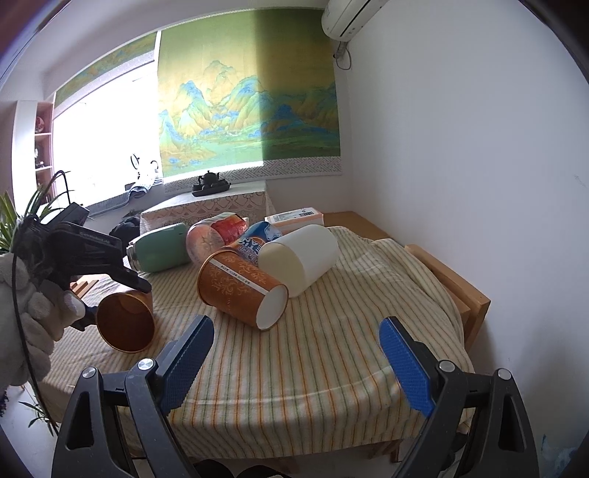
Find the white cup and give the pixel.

(302, 257)

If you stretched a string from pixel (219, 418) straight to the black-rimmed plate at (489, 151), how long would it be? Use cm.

Not in the image

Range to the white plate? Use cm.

Not found

